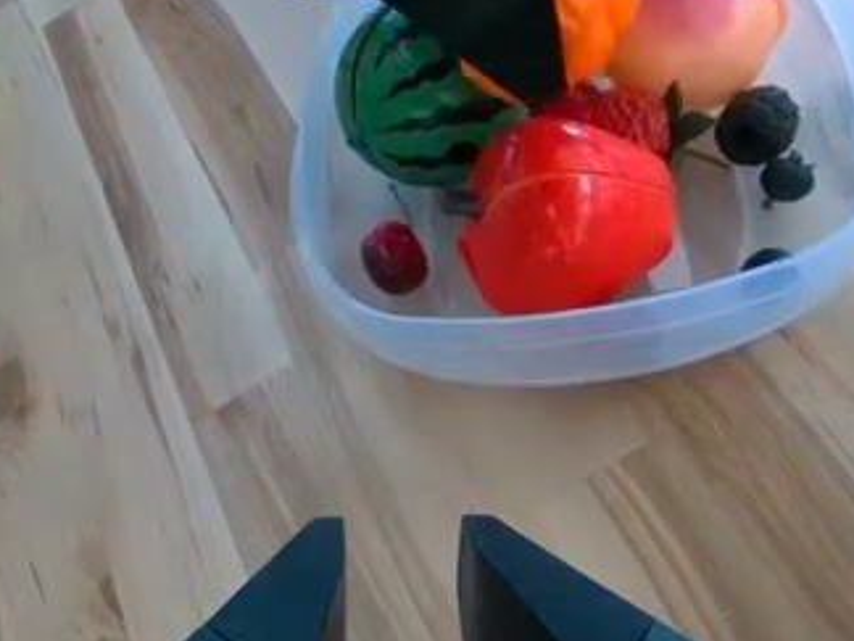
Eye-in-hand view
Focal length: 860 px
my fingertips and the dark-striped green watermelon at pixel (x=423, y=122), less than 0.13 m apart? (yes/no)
no

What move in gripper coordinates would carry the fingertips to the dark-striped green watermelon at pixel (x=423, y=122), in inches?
right: 0.8 / up: 1.8 / forward: 7.9

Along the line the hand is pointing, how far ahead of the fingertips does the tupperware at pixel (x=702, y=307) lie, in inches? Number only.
5.3

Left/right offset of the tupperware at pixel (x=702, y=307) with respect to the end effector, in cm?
right: 9.3

